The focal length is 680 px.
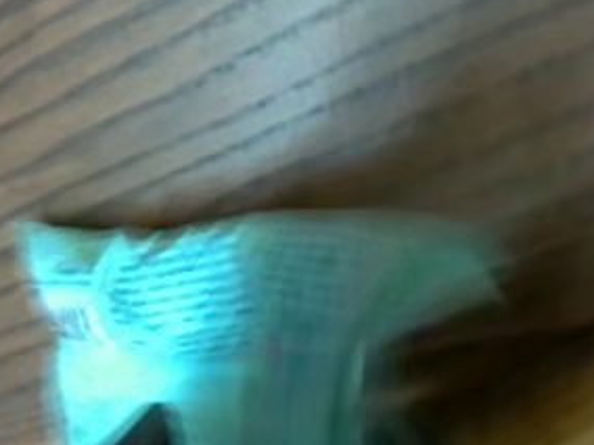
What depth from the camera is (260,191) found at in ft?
0.55

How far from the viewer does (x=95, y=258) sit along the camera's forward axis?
17.2 cm

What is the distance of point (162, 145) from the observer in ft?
0.55

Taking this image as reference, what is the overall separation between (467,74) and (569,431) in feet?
0.25

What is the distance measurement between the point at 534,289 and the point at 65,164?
0.392 feet

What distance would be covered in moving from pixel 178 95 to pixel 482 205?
0.08 meters

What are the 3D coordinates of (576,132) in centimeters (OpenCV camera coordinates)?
(6.2, -2.0, 15.2)

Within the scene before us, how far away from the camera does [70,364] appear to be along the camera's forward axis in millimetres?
185

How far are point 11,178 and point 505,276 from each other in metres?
0.13

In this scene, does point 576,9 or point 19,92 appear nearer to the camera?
point 576,9

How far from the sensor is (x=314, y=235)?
6.32 inches

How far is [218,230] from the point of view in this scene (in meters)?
0.17

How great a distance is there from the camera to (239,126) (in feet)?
0.53

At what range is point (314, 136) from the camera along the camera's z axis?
16.1cm

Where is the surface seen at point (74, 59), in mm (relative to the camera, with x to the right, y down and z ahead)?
(-55, -40, 164)

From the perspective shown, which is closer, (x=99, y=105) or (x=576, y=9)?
(x=576, y=9)

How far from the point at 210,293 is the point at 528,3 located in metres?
0.10

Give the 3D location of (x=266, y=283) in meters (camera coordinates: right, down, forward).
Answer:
(-0.007, 0.014, 0.161)

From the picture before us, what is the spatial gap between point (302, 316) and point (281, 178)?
0.03 m

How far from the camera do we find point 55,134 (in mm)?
170
